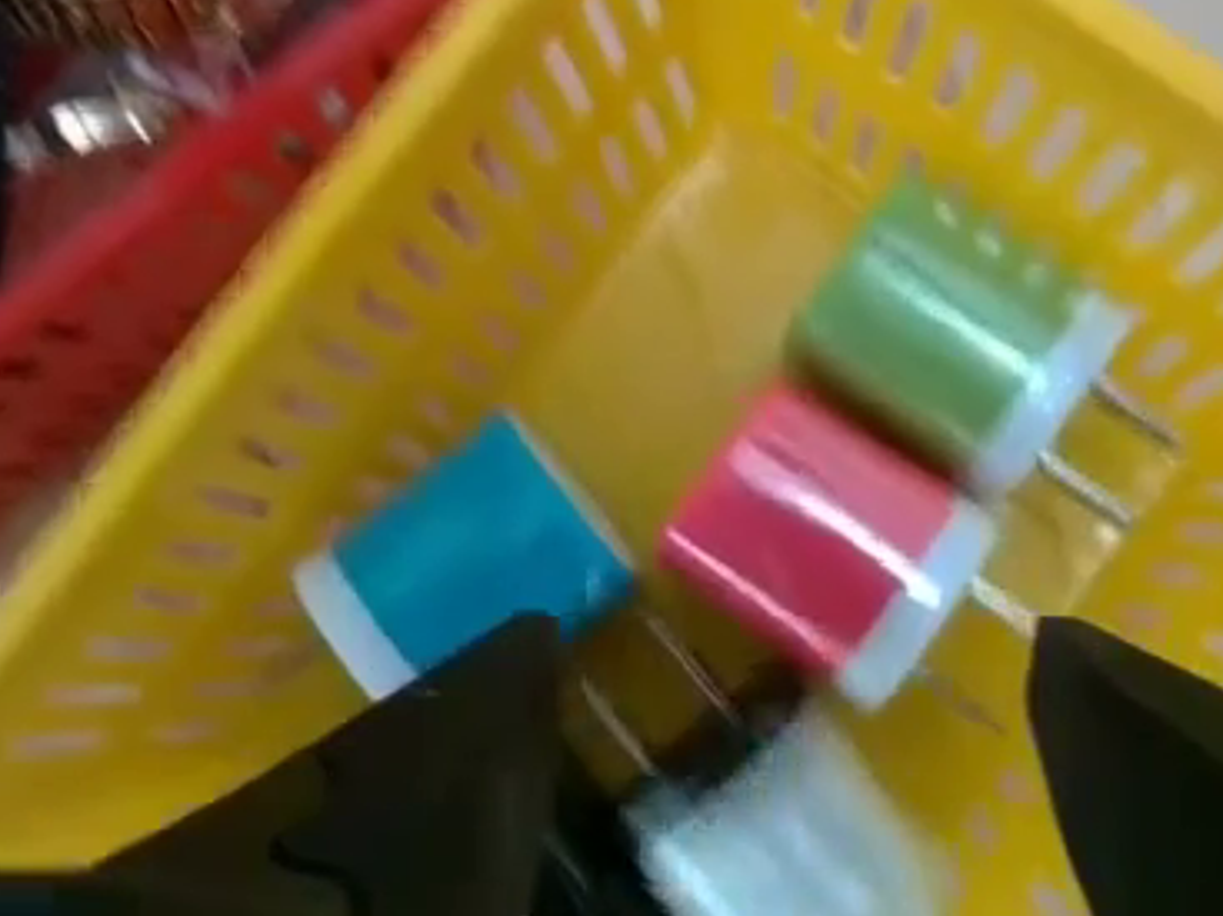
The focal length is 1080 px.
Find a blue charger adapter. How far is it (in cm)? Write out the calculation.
Location: (461, 551)
Endpoints: (346, 672), (576, 490)
Size in the image = √((576 - 346)² + (672 - 490)²) = 293 px
Real size ≈ 3.3 cm
Distance from the camera = focal length × real size / size in the image = 1080 × 3.3 / 293 = 12.2 cm
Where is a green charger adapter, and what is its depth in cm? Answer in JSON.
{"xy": [941, 321], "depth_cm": 13.1}
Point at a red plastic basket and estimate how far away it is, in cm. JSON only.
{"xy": [198, 238], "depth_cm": 12.3}
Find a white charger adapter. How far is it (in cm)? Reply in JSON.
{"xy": [774, 851], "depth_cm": 12.5}
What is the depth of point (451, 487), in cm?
12.4
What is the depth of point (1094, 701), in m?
0.090
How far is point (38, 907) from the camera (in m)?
0.035
